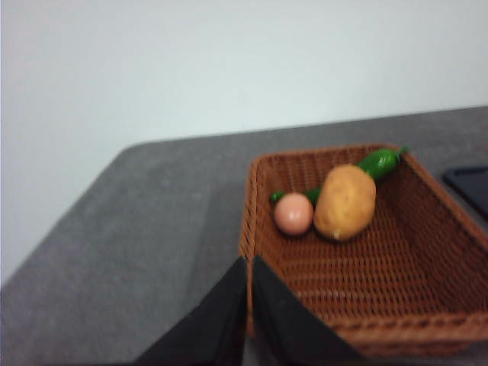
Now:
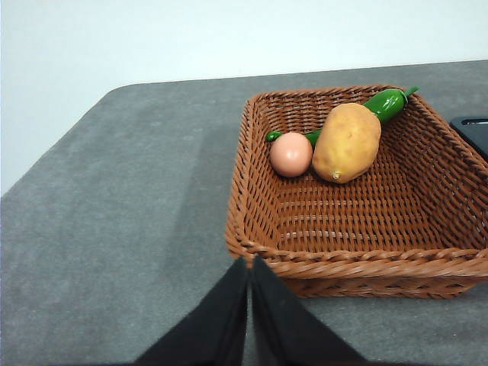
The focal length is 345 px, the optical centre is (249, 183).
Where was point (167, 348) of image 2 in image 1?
on the gripper
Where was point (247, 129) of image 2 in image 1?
[251, 192]
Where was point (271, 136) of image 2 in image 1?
[274, 197]
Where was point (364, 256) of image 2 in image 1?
[363, 323]
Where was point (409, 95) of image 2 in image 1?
[400, 154]
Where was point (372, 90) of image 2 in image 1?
[366, 150]
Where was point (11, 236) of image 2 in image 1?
[32, 302]
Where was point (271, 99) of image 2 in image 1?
[273, 161]
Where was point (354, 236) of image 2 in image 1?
[357, 295]
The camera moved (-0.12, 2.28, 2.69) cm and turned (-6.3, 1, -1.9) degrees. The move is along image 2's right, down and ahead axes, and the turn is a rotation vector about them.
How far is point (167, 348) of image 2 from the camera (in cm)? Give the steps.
Match in image 1: it moves with the camera, so can't triangulate
Estimated depth: about 7.1 cm
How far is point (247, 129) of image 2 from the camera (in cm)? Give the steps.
Match in image 1: (251, 192)
Lens distortion: small
Corrected for the turn = (251, 192) rotated by (6.3, -1, 1.9) degrees = (245, 154)
Disparity in y = 154 - 129 = 25 px
Pixels from centre = 154 - 183 = -29 px
Depth = (focal length * move down - pixels from centre * move ahead) / disparity = (345 * 2.28 - (-29) * 2.69) / 25 = (786.6 - (-78.01)) / 25 = 864.61 / 25 = 34.6 cm
